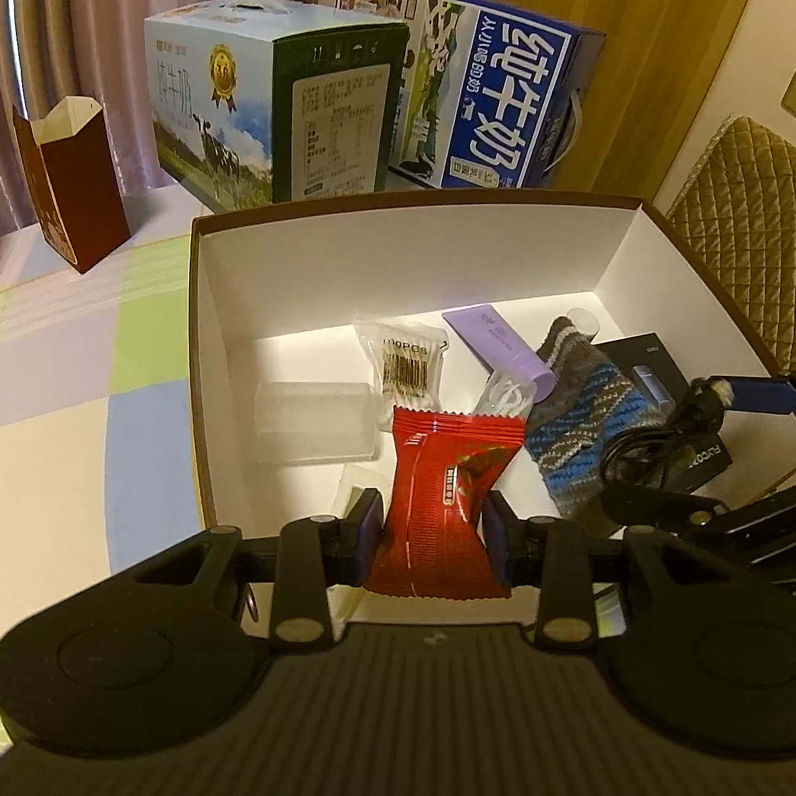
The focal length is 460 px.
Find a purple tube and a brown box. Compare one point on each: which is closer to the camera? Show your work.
Purple tube: pixel (482, 327), depth ≈ 34.5 cm
Brown box: pixel (80, 175), depth ≈ 26.7 cm
Compare the depths: 26.7 < 34.5
Closer: brown box
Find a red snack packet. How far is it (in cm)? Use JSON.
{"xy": [451, 457], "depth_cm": 14.8}
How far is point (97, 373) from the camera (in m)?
0.282
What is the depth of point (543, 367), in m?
0.297
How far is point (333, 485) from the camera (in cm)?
27.4
